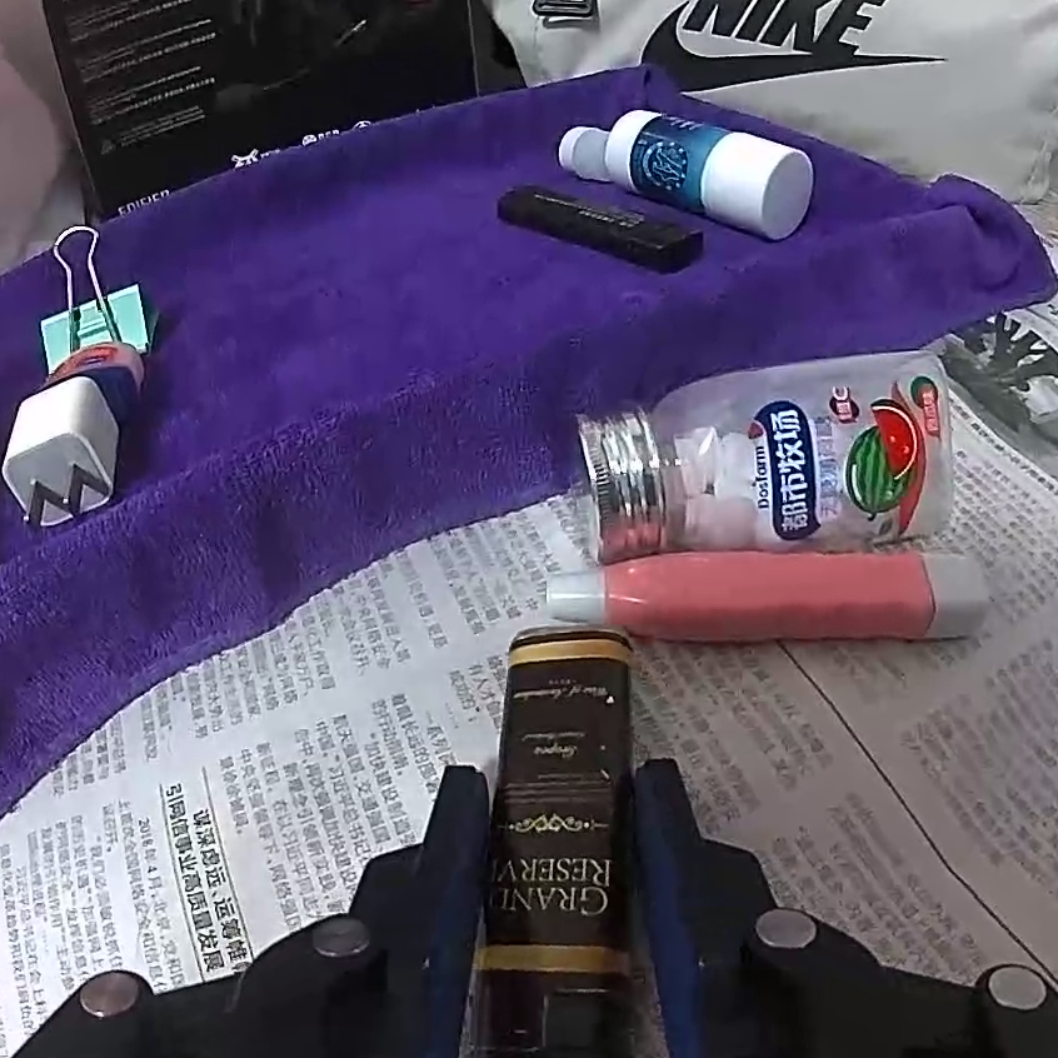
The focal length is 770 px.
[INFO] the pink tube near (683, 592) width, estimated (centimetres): 1.7
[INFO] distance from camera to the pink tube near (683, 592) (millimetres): 143
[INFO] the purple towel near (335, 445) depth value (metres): 0.142
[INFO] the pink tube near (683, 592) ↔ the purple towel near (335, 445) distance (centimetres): 7.2
